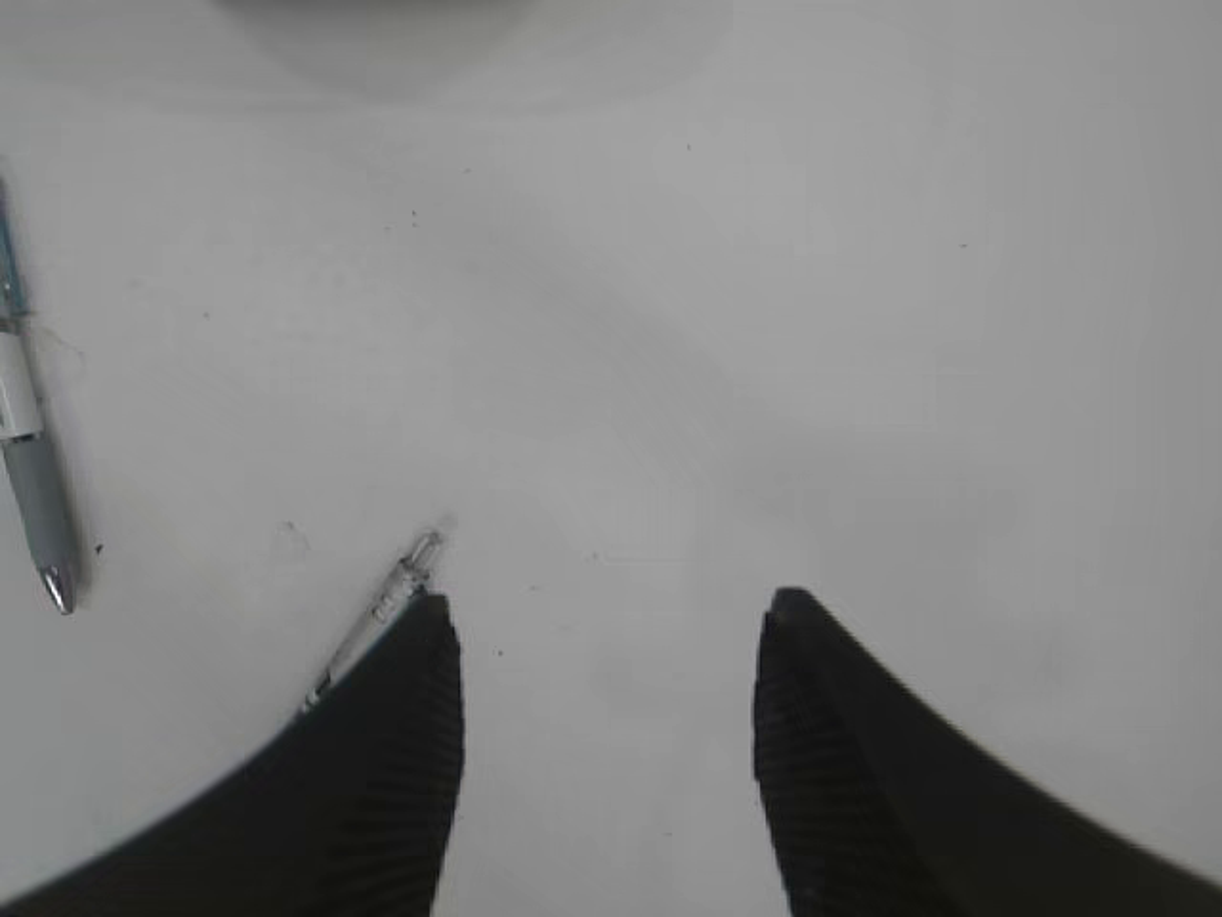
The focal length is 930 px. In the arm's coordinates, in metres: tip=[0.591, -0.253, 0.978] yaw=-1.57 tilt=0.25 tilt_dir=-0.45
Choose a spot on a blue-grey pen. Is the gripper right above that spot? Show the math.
Blue-grey pen: at (31, 463)
Spot straight below the gripper: (531, 383)
Gap right in the picture ≈ -0.148 m
Gap up in the picture ≈ -0.018 m
Picture right, in the arm's axes = (cos(yaw), sin(yaw)) = (cos(-1.57), sin(-1.57)) = (0.001, -1.000)
Picture up, in the arm's axes = (-sin(yaw), cos(yaw)) = (1.000, 0.001)
Move = gap right * picture right + gap up * picture up = -0.148 * (0.001, -1.000) + (-0.018) * (1.000, 0.001) = (-0.018, 0.148) m
Target = tip + move = (0.591, -0.253) + (-0.018, 0.148) = (0.573, -0.105) m
Length of the move = sqrt((-0.018)^2 + 0.148^2) = 0.149 m
Lined up (within 0.02 m)? 0.149 >= 0.02, so no
